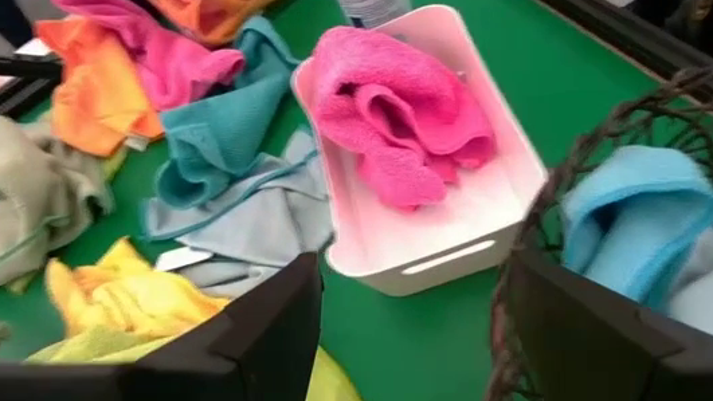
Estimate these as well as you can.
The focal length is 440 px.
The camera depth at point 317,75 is 0.323m.
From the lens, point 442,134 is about 0.334m away.
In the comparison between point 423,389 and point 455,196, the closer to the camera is point 423,389.
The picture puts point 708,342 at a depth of 0.060m.
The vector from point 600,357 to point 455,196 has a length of 0.277m.
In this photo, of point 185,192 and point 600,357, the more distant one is point 185,192.
